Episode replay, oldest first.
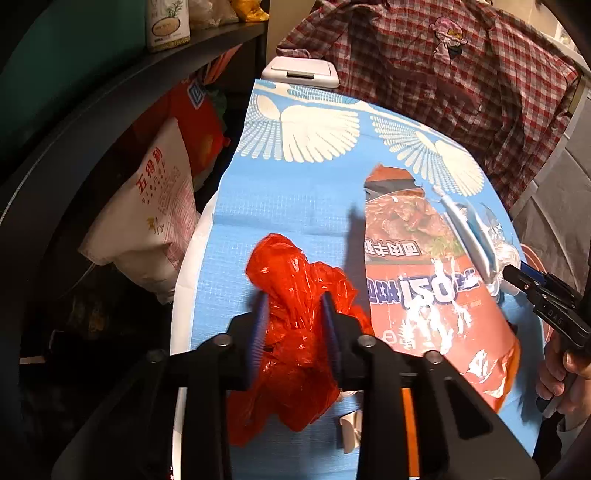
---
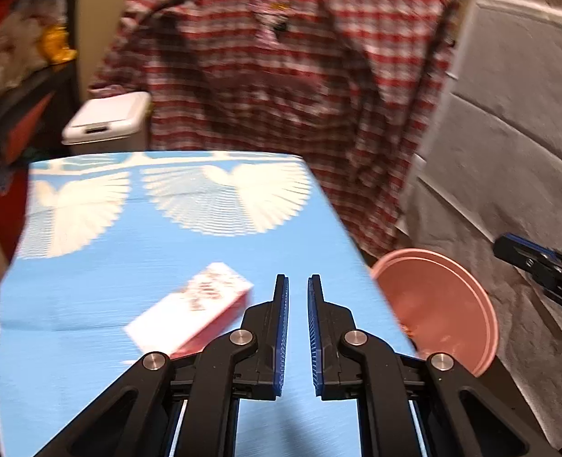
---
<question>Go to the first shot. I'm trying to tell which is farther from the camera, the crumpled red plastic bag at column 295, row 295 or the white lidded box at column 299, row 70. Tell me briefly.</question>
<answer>Farther: the white lidded box</answer>
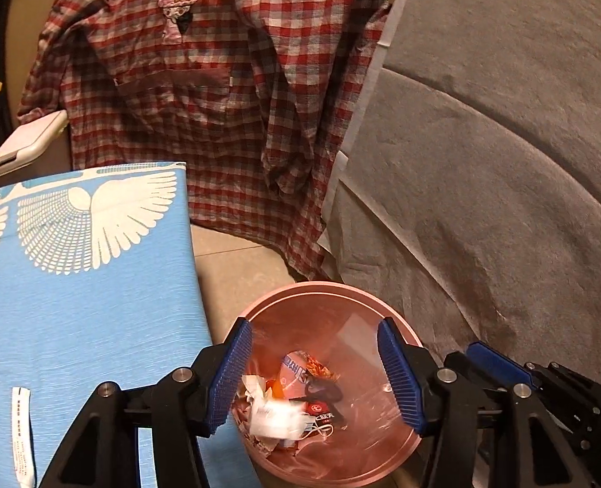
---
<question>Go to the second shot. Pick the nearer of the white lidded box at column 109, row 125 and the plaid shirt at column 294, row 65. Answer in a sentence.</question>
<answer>The nearer one is the white lidded box.</answer>
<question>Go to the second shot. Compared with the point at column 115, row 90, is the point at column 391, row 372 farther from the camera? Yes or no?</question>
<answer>no</answer>
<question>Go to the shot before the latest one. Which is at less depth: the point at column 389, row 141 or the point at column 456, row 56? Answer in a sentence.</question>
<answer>It's the point at column 456, row 56.</answer>
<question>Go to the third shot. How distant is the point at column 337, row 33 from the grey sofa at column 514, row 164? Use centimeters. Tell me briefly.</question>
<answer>Estimated: 28.7 centimeters.</answer>
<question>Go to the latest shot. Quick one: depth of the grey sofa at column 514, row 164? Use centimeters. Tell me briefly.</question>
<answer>Roughly 18.0 centimeters from the viewpoint.</answer>
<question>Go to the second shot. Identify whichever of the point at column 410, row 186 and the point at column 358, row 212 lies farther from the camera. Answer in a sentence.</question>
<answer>It would be the point at column 358, row 212.</answer>
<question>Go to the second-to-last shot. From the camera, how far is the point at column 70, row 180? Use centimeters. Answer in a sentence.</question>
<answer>The depth is 35.2 centimeters.</answer>
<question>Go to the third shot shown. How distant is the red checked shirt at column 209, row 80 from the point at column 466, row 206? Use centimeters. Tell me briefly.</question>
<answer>About 48.6 centimeters.</answer>
